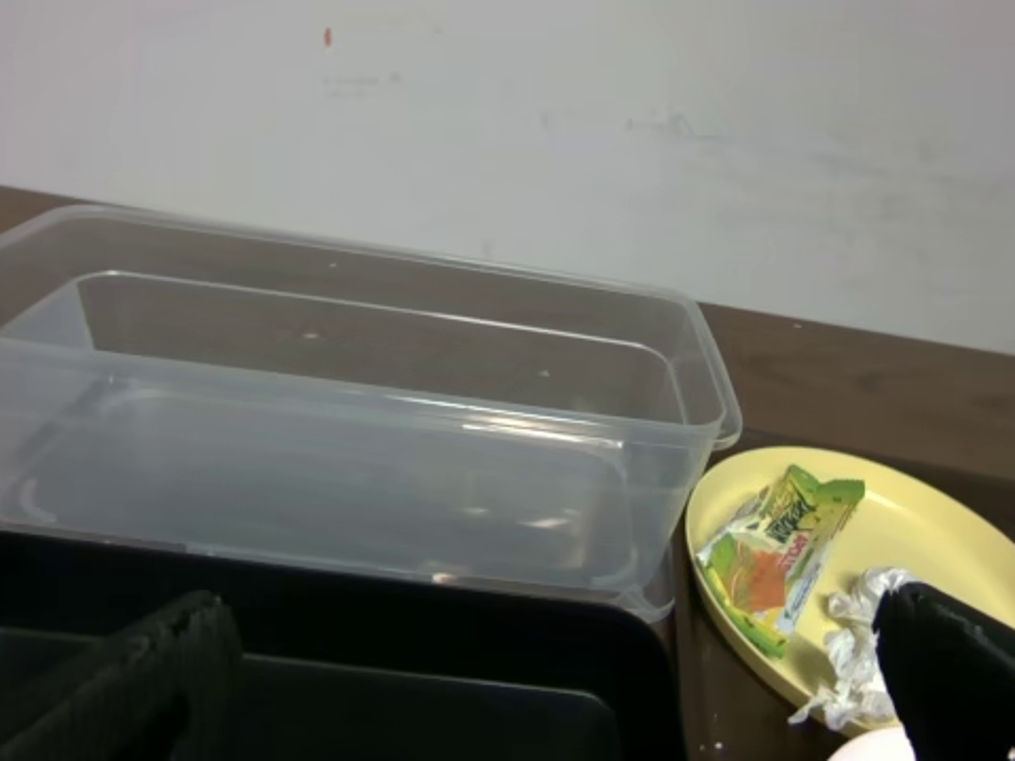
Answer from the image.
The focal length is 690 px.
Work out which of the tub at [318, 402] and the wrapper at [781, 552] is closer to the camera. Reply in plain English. Pretty sure it's the tub.
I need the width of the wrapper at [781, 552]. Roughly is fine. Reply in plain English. It measures about 48mm.
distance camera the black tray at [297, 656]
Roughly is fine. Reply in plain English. Estimated at 260mm.
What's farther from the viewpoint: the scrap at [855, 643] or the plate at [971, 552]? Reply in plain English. My answer is the plate.
